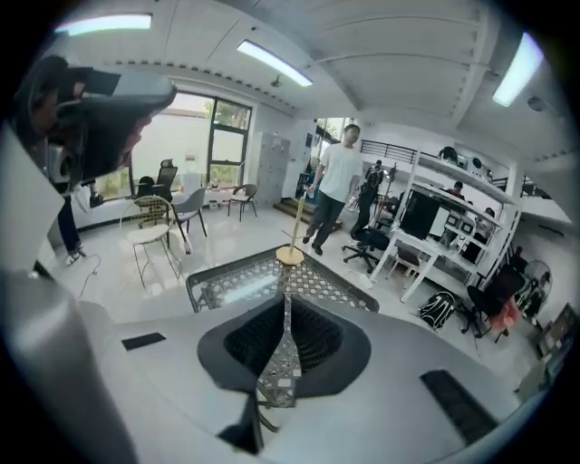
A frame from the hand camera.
farthest of the surface at column 239, row 234 and the wooden stand at column 290, row 257 - the surface at column 239, row 234
the table at column 226, row 284 depth value - 0.50 metres
depth reading for the person at column 335, row 189 - 1.58 metres
range to the surface at column 265, row 132 - 2.52 metres
